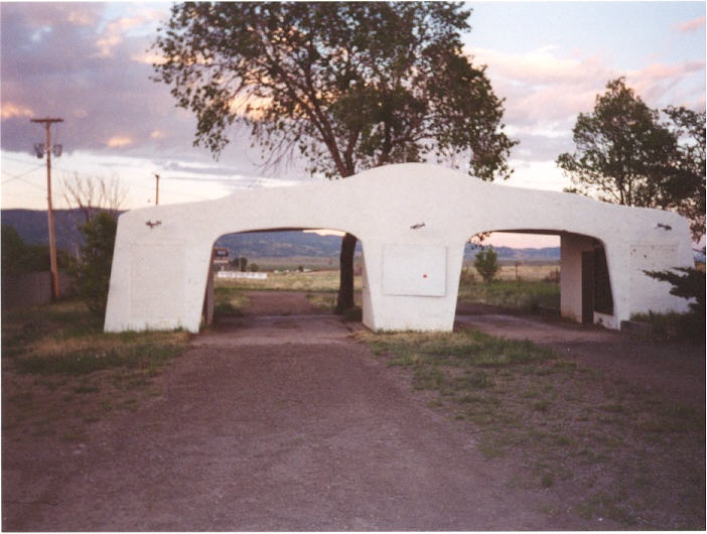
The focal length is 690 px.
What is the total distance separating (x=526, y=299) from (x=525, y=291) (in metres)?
4.65

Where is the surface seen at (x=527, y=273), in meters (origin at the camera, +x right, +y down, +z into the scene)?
(16.47, 0.62, 65.81)

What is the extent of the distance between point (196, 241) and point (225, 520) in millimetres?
12571

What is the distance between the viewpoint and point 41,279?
3133cm

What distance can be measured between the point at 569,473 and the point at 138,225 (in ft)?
43.3

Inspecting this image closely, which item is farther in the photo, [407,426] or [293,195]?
[293,195]

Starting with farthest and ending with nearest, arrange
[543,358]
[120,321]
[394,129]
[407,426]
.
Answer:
1. [394,129]
2. [120,321]
3. [543,358]
4. [407,426]

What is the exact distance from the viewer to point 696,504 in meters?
5.71

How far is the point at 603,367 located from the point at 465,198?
6.82m

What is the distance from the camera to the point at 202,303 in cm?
1766

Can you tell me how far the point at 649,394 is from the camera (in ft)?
32.5

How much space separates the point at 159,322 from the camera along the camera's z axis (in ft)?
56.3

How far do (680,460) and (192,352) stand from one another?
33.4 feet

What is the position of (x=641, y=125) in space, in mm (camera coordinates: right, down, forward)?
(12628, -6215, 30484)

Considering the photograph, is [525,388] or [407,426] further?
[525,388]

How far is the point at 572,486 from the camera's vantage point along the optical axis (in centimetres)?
613

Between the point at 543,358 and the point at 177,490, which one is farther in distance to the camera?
the point at 543,358

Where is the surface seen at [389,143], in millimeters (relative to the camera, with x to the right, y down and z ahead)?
(1273, -4394, 24719)

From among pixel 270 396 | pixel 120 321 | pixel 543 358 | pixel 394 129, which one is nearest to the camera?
pixel 270 396

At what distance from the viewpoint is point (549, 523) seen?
17.5ft

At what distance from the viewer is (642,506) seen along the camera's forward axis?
566cm

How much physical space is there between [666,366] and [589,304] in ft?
27.9

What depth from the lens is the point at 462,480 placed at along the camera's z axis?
6.32 meters
